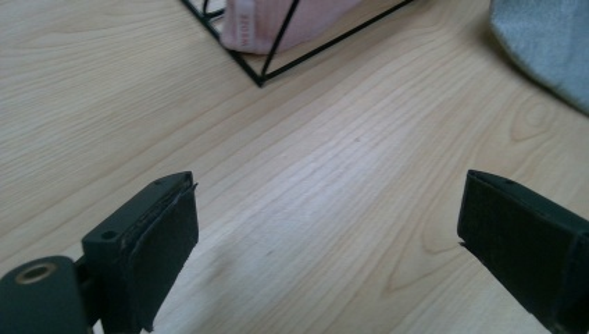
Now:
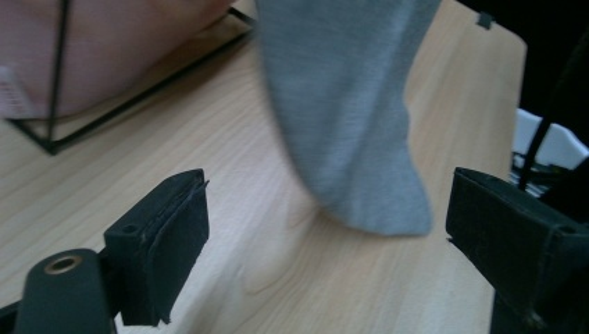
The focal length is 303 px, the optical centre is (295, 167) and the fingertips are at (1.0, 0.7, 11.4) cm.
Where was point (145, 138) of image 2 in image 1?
[334, 84]
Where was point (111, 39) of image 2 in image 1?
out of view
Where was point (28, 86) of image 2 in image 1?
[259, 21]
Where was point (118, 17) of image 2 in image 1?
out of view
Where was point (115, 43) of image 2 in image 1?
out of view
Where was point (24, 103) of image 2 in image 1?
[250, 37]
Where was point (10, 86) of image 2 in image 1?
[247, 20]
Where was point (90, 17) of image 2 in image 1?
out of view
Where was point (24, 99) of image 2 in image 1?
[252, 33]
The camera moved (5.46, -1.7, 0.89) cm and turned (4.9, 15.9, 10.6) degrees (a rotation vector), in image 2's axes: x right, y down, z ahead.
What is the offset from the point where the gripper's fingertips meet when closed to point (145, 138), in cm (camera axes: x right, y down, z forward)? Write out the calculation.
In image 1: (334, 84)
Lens distortion: small
Without the rotation = (334, 84) rotated by (-4.9, -15.9, -10.6) degrees = (236, 113)
Parallax in x = 236 − 145 = 91 px
Pixels from centre = 236 − 295 = -59 px
Depth = (focal length × move right − pixels from centre × move ahead) / parallax = (303 × 5.46 − (-59) × 0.89) / 91 = (1654.38 − (-52.51)) / 91 = 1706.89 / 91 = 18.8 cm
Right of the camera = (x − centre x) × depth / focal length = (145 − 295) × 18.8 / 303 = -9.3 cm
Down from the camera = (y − centre y) × depth / focal length = (138 − 167) × 18.8 / 303 = -1.8 cm
Offset = (right, down, depth) − fingertips = (-9.3, -1.8, 18.8) − (1.0, 0.7, 11.4) = (-10.3, -2.5, 7.4) cm
Would closing now pinch that exact spot? no
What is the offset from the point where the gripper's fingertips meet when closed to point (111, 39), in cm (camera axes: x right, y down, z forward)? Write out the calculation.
In image 1: out of view, so can't triangulate
Depth by eye ≈ 15.7 cm
Right of the camera = (x − centre x) × depth / focal length = (111 − 295) × 15.7 / 303 = -9.5 cm
Down from the camera = (y − centre y) × depth / focal length = (39 − 167) × 15.7 / 303 = -6.6 cm
Offset = (right, down, depth) − fingertips = (-9.5, -6.6, 15.7) − (1.0, 0.7, 11.4) = (-10.5, -7.3, 4.3) cm
Would closing now pinch that exact spot? no
